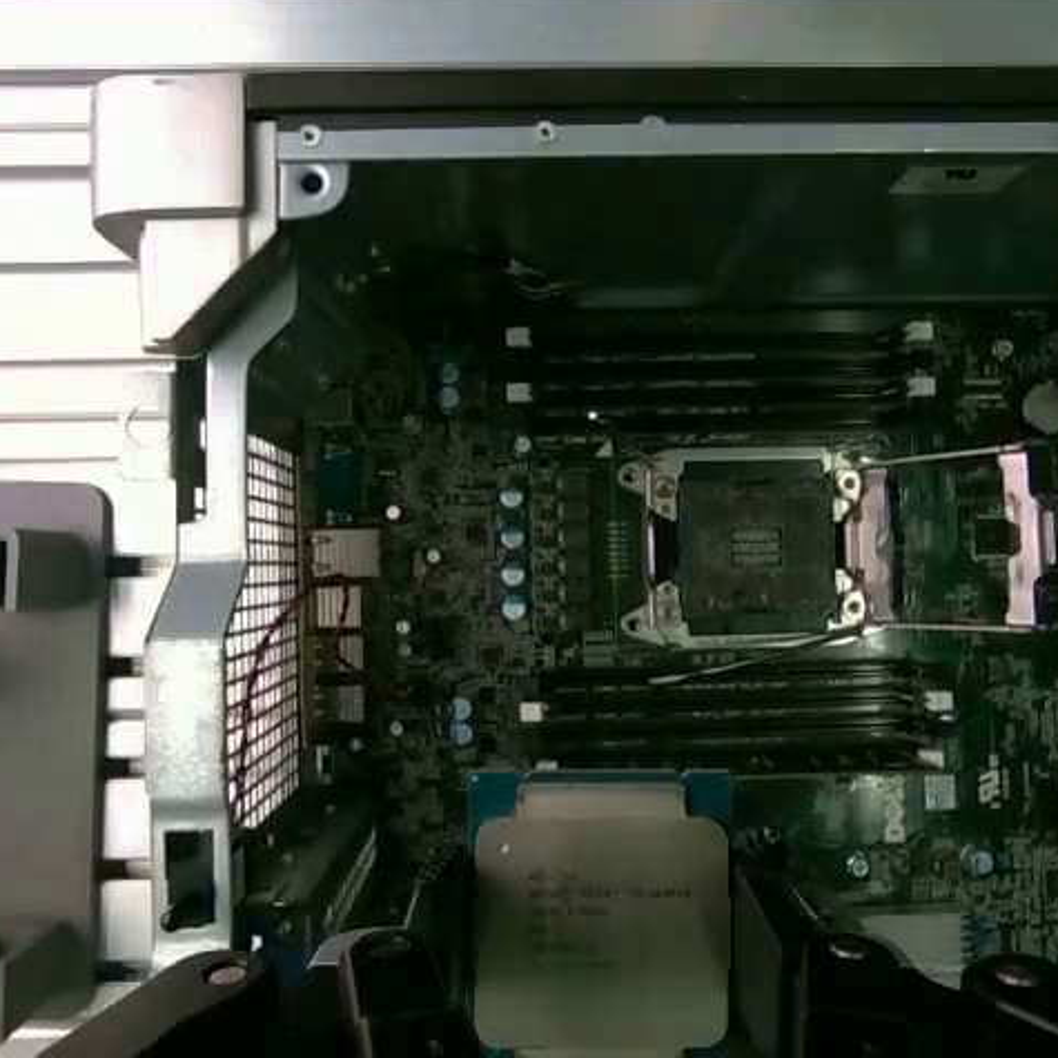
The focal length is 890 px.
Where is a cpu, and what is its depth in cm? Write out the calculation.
Pixel: (600, 927)
Endpoints: (475, 910), (729, 910)
Size in pixels = 729 − 475 = 254 px
Physical size ≈ 4.2 cm
Depth = focal length × physical size / size in pixels = 890 × 4.2 / 254 = 14.7 cm
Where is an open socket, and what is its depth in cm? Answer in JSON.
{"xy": [751, 549], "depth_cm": 33.4}
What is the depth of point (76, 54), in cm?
35.4
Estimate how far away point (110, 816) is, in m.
0.346
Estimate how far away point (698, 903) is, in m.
0.147
